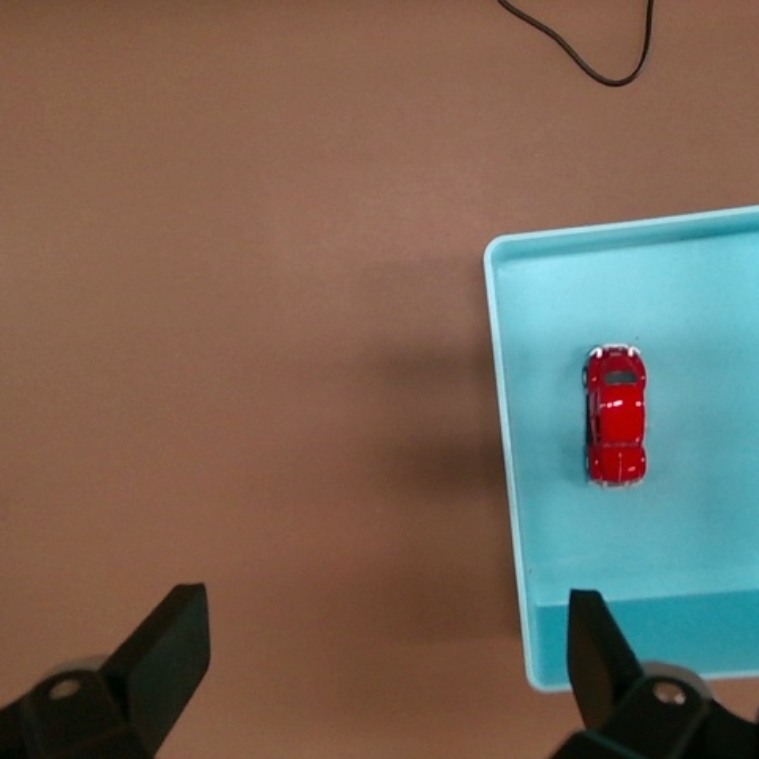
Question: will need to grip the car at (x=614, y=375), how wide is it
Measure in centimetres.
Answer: I'd say 4.2 centimetres.

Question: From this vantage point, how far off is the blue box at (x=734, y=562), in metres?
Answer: 0.510 metres or so.

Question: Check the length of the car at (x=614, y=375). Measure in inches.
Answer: About 4.3 inches, I think.

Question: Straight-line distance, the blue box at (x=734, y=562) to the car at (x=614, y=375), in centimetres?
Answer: They're about 20.2 centimetres apart.

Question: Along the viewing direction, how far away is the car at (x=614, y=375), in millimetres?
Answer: Roughly 457 millimetres from the viewpoint.

